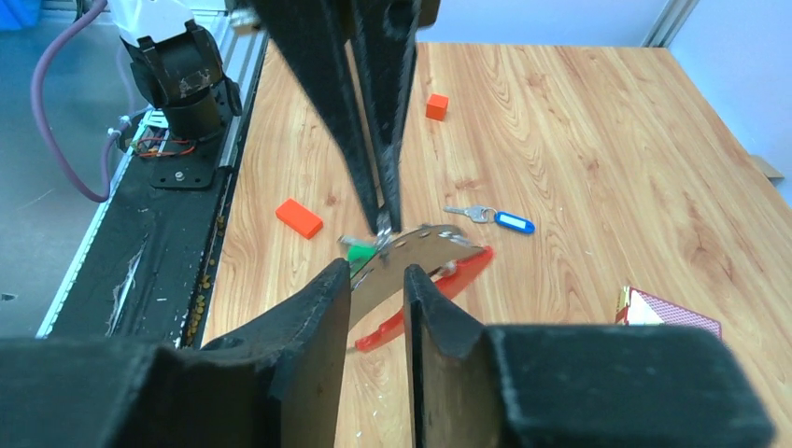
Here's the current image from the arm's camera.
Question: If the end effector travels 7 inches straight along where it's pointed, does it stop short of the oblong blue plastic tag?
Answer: Yes.

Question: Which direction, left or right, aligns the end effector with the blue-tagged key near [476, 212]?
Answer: Right.

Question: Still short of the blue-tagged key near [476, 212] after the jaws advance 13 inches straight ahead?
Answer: No.

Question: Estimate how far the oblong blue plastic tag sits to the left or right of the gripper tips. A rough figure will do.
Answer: Right by 6 inches.

